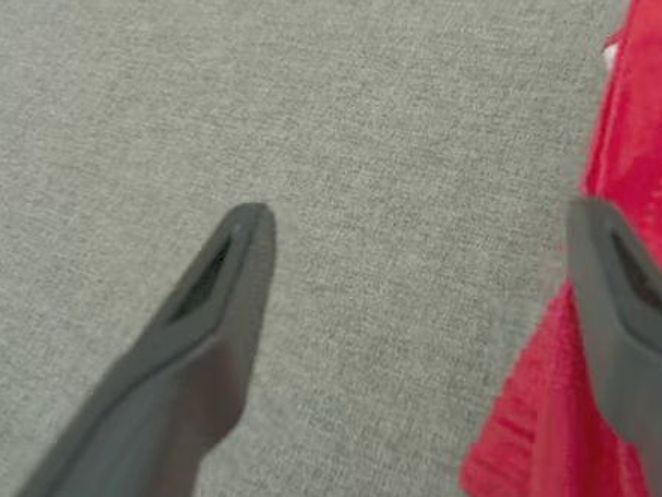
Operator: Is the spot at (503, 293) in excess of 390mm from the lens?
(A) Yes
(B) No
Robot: B
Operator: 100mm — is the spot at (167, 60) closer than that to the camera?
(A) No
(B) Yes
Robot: A
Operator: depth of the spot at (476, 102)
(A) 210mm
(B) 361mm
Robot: A
